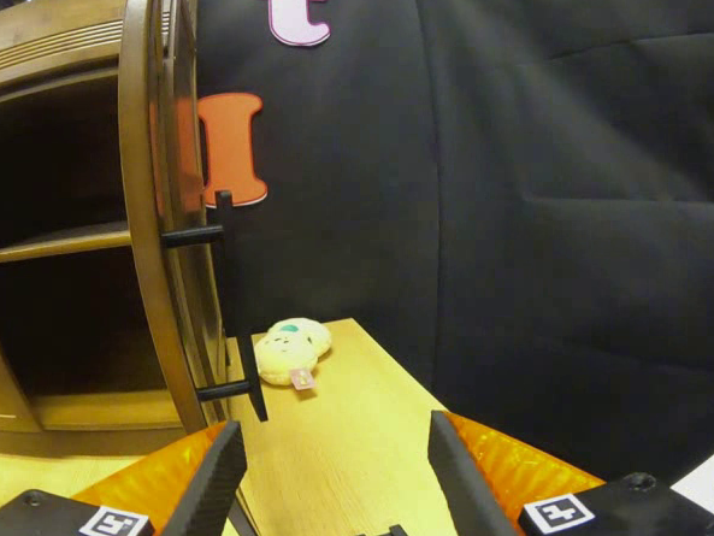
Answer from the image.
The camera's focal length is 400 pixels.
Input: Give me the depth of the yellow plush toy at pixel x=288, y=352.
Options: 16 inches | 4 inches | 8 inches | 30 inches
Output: 30 inches
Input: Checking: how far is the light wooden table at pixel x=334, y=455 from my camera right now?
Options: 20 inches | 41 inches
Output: 20 inches
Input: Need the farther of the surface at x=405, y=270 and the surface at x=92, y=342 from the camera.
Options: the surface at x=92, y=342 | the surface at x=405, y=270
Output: the surface at x=405, y=270
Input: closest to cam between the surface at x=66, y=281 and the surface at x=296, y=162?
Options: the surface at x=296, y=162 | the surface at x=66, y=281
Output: the surface at x=66, y=281
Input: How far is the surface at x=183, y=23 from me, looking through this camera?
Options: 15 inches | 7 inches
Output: 15 inches
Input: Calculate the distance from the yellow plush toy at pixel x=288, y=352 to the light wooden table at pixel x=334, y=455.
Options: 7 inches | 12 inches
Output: 12 inches
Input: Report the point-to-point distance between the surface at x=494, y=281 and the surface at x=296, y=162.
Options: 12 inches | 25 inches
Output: 25 inches
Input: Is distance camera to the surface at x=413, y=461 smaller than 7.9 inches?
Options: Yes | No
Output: No
